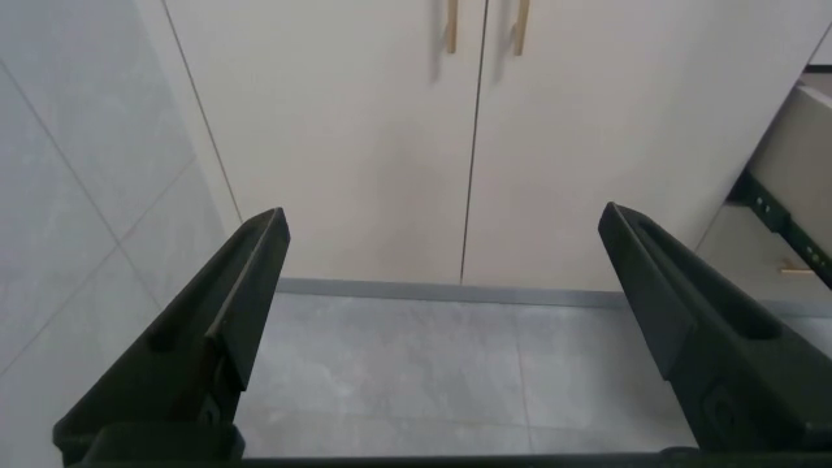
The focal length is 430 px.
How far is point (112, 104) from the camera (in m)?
0.515
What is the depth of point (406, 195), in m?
0.724
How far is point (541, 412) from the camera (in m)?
0.801
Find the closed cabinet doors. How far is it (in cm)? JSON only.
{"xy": [469, 130], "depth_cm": 63.3}
